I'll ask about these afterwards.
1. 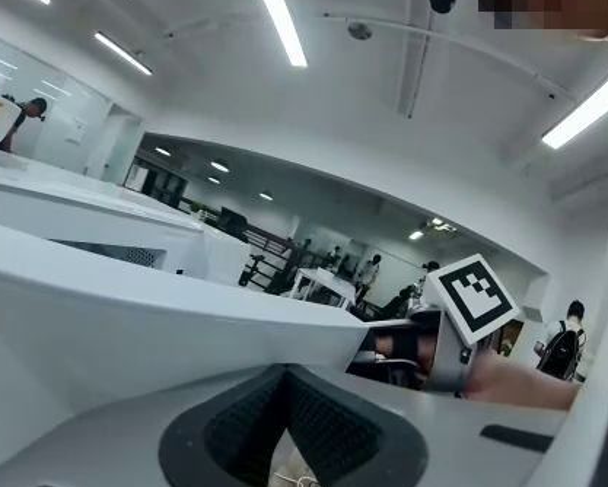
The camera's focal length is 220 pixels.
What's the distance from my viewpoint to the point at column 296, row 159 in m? About 3.20 m from the camera.
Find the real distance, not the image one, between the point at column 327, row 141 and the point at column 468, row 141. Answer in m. approx 2.04 m
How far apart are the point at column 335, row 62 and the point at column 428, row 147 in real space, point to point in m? Roughly 1.71 m in a straight line.
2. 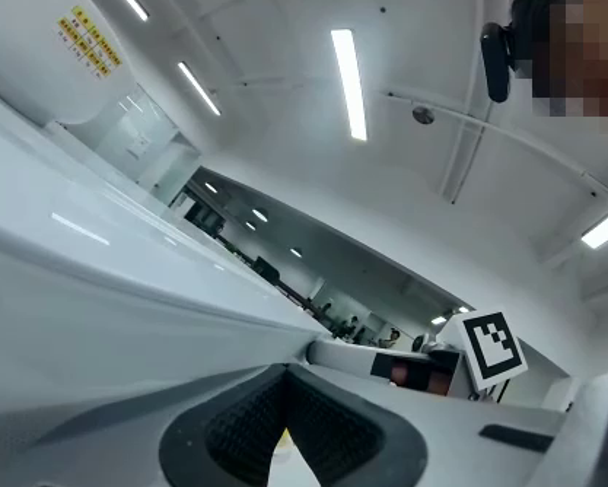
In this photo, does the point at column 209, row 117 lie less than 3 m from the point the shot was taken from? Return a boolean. false
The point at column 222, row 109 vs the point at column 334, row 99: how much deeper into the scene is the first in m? Just about 1.61 m.
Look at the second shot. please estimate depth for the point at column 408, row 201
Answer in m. Approximately 3.13 m.
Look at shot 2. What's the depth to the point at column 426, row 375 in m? I'd estimate 0.16 m.
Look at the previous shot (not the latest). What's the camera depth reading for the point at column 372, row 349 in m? 0.17 m.
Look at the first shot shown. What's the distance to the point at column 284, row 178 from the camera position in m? Maybe 4.82 m.
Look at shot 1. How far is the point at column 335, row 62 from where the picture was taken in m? That's 2.55 m.
